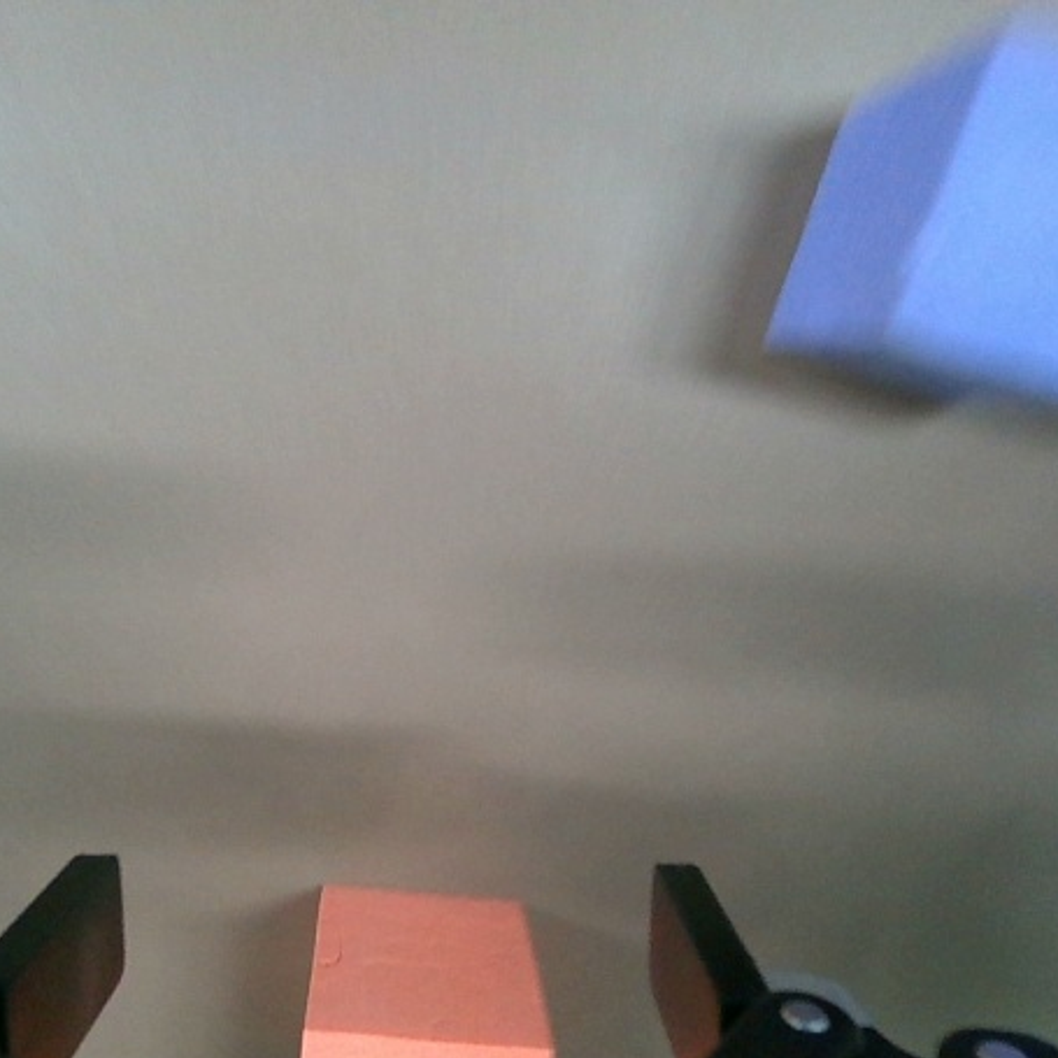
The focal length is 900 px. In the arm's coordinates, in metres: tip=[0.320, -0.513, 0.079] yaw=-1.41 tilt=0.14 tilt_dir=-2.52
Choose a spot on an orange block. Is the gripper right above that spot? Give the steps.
Orange block: pixel (424, 1024)
Going straight down, the gripper lands at: (388, 728)
Gap right in the image ≈ 0.006 m
Gap up in the image ≈ -0.051 m
Image right, in the arm's axes = (cos(yaw), sin(yaw)) = (cos(-1.41), sin(-1.41)) = (0.160, -0.987)
Image up, in the arm's axes = (-sin(yaw), cos(yaw)) = (0.987, 0.160)
Move = gap right × image right + gap up × image up = 0.006 × (0.160, -0.987) + (-0.051) × (0.987, 0.160) = (-0.049, -0.014) m
Target = tip + move = (0.320, -0.513) + (-0.049, -0.014) = (0.271, -0.527) m
Distance to move = √((-0.049)² + (-0.014)²) = 0.051 m
Lined up (within 0.02 m)? 0.051 ≥ 0.02, so no
